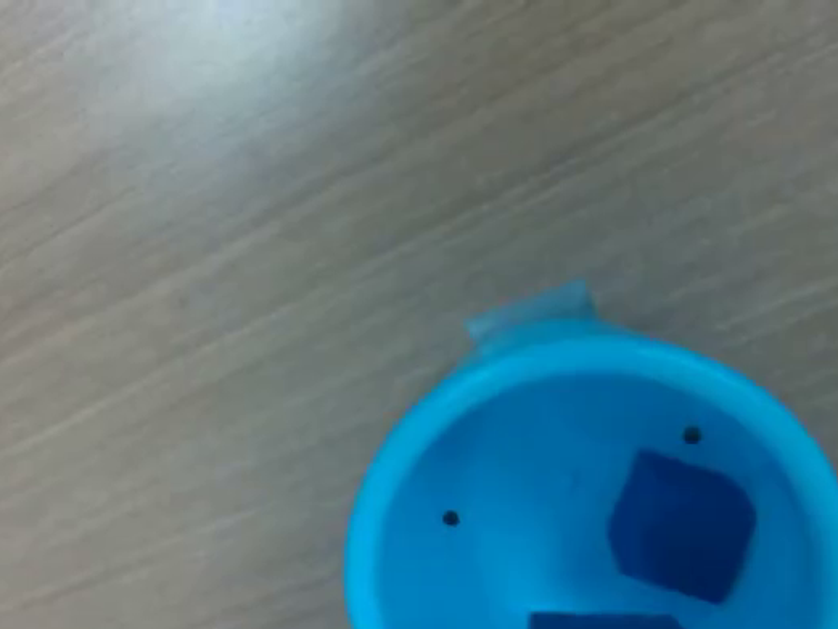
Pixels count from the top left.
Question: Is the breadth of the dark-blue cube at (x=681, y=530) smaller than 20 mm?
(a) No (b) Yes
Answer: a

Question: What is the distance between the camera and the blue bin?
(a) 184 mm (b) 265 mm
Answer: b

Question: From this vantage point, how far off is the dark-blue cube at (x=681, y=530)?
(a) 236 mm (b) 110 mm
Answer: a

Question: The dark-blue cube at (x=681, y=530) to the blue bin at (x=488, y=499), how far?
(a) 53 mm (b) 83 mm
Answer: a

